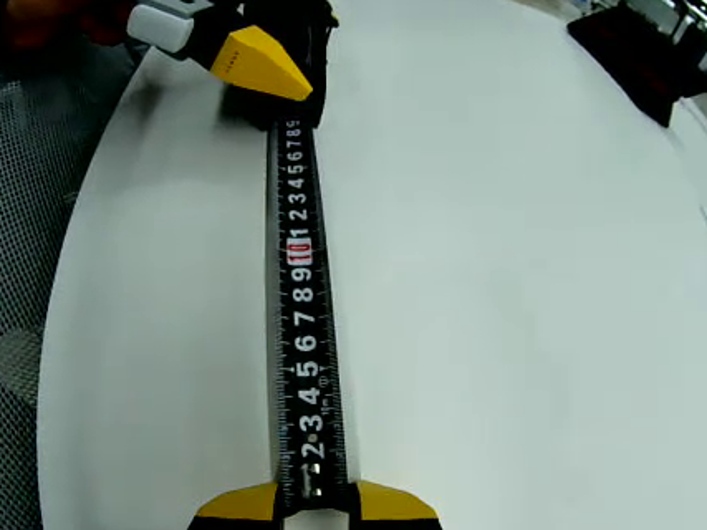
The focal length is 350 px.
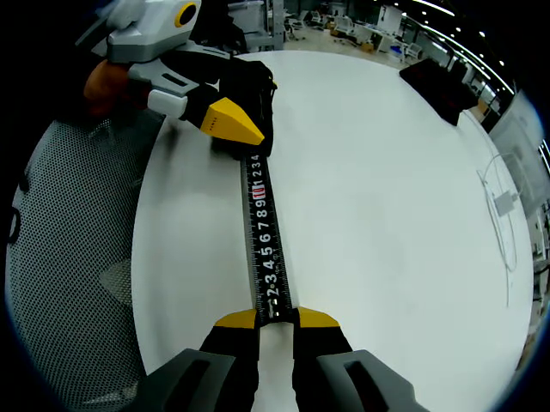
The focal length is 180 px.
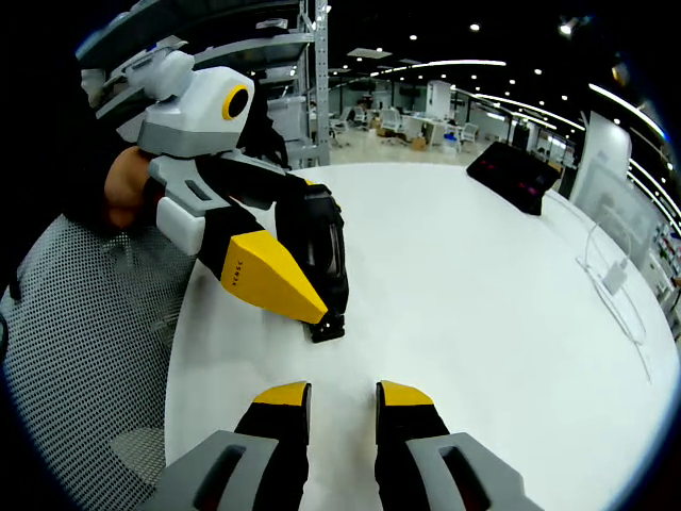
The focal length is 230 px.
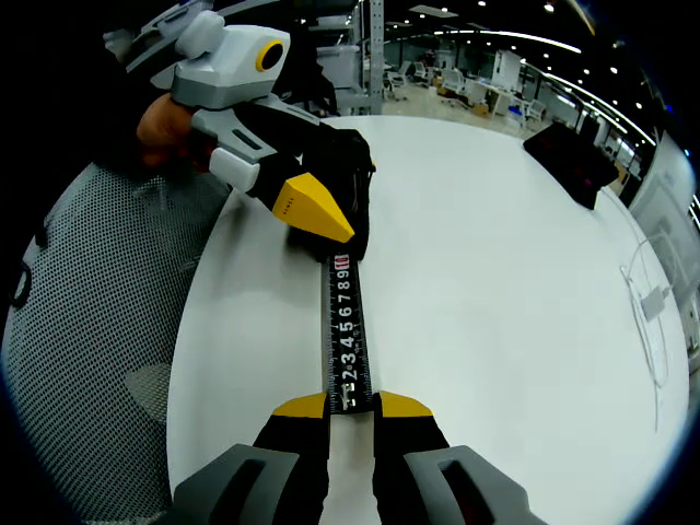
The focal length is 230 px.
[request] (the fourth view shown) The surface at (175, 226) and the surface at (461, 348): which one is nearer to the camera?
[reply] The surface at (461, 348).
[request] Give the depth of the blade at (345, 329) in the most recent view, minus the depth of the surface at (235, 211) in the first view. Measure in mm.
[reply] -38 mm.
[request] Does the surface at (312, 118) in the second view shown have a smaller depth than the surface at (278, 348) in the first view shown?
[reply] Nope.
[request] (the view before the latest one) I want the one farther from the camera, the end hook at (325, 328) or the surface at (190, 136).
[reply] The end hook at (325, 328).
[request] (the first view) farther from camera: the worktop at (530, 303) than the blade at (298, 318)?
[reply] Yep.
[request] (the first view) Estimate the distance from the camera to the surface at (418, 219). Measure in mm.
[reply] 175 mm.
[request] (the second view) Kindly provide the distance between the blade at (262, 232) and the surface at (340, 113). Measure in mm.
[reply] 197 mm.
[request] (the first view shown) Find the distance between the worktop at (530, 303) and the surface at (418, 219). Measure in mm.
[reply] 72 mm.
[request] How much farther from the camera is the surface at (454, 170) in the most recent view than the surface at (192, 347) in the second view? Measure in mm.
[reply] 159 mm.
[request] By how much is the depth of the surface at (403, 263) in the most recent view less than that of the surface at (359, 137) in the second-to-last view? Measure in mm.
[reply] 3587 mm.
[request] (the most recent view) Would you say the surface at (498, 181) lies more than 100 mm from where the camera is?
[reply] Yep.
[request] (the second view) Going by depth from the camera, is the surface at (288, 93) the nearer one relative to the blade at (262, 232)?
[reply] Nope.
